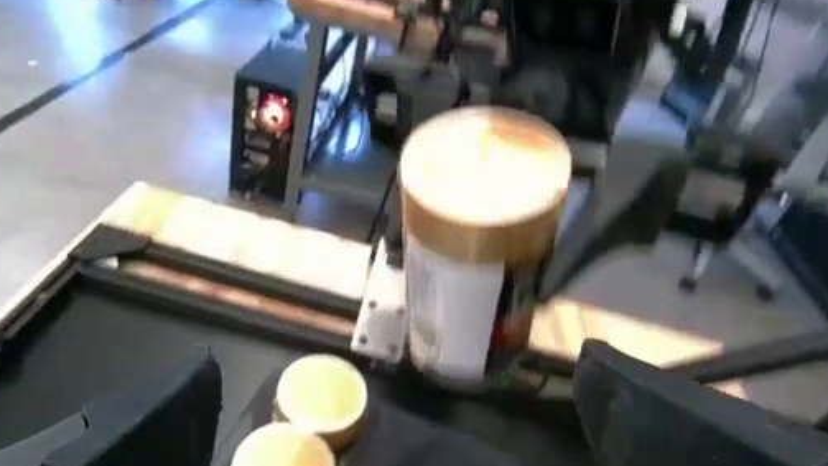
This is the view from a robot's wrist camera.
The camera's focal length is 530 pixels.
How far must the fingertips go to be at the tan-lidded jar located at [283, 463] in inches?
8.4
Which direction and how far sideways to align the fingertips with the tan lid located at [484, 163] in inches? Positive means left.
-1.5
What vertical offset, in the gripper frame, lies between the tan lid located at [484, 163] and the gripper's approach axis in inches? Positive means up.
+1.1
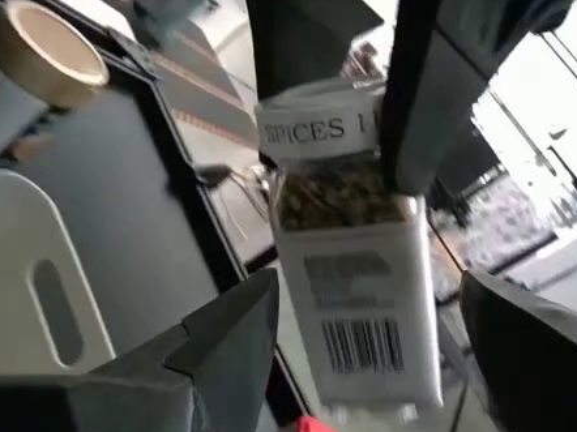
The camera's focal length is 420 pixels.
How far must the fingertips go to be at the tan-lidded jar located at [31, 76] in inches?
9.4
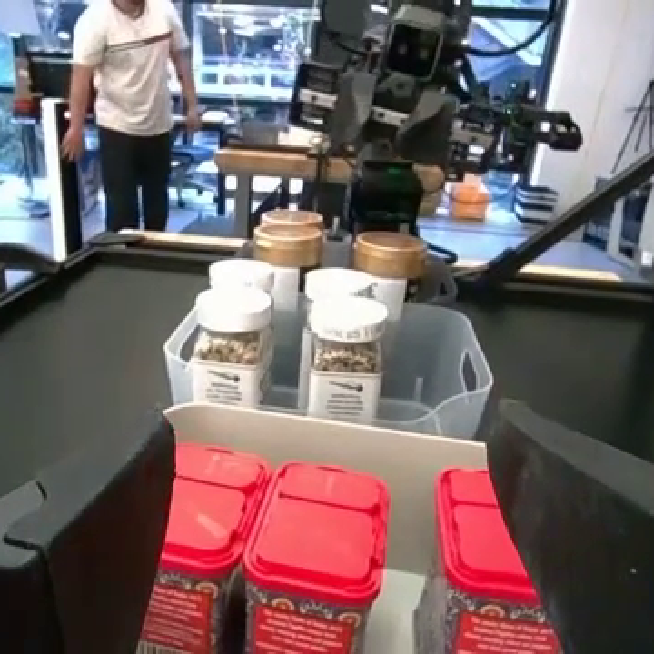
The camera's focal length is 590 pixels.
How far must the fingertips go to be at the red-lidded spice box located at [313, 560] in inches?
4.2
